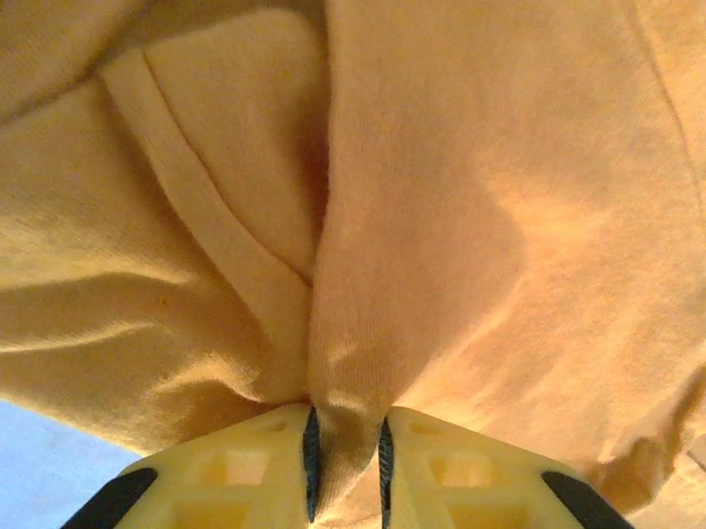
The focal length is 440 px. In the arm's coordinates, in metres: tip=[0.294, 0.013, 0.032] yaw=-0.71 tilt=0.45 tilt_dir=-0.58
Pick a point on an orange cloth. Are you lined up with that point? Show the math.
Orange cloth: pixel (463, 198)
Going straight down, the gripper lands at: (349, 426)
Offset right in the picture ≈ 0.030 m
Offset up in the picture ≈ 0.046 m
Picture right, in the arm's axes = (cos(yaw), sin(yaw)) = (cos(-0.71), sin(-0.71)) = (0.758, -0.652)
Picture up, in the arm's axes = (-sin(yaw), cos(yaw)) = (0.652, 0.758)
Move = offset right × picture right + offset up × picture up = 0.030 × (0.758, -0.652) + 0.046 × (0.652, 0.758) = (0.053, 0.015) m
Goal = tip + move = (0.294, 0.013) + (0.053, 0.015) = (0.347, 0.028) m
Length of the move = √(0.053² + 0.015²) = 0.055 m
Lined up (within 0.02 m)? 0.055 ≥ 0.02, so no
